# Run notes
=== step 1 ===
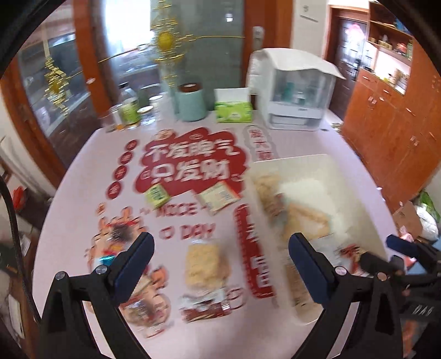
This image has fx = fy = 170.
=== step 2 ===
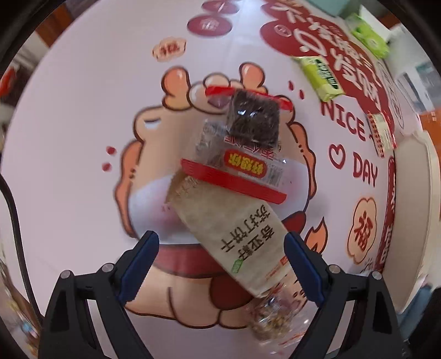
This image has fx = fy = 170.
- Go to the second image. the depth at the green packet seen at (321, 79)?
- That's 13.4 centimetres.
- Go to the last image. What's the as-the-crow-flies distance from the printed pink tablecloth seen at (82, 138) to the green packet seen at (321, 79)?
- Best guess: 25.3 centimetres.
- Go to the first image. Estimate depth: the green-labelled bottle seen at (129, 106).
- 53.8 centimetres.
